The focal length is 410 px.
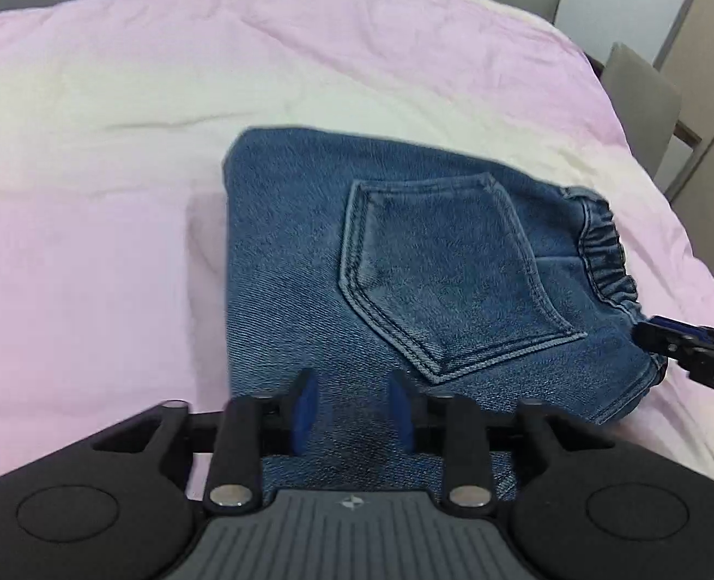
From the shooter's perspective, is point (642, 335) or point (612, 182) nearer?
point (642, 335)

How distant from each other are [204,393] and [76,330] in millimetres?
84

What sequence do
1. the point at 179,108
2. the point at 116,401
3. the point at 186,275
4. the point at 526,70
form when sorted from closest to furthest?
the point at 116,401
the point at 186,275
the point at 179,108
the point at 526,70

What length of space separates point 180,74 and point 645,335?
48.1 centimetres

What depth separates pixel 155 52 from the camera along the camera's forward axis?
378 millimetres

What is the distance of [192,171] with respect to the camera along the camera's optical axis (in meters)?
0.272

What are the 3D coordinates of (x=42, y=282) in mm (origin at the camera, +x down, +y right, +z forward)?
(-3, -189, 190)

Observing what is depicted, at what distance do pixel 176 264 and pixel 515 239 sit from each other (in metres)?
0.223

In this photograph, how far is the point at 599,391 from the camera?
200 mm

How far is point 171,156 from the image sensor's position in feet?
0.910

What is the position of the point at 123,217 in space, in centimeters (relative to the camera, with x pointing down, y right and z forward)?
(-4.7, -15.4, 23.2)

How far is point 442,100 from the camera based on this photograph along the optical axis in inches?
17.68

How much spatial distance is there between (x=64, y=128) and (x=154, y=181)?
13.2cm

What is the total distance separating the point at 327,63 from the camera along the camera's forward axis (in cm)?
43.1

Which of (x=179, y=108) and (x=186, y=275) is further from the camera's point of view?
(x=179, y=108)

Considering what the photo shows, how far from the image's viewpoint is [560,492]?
2.24 inches

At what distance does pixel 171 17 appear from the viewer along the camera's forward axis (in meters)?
0.446

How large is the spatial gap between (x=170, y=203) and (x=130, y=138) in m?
0.096

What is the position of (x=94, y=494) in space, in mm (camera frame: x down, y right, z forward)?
(36, -45, 52)

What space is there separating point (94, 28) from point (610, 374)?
0.697 metres

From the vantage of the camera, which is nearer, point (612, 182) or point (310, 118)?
point (310, 118)

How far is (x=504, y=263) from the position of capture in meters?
0.254

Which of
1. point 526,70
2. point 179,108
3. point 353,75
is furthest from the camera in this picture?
point 526,70
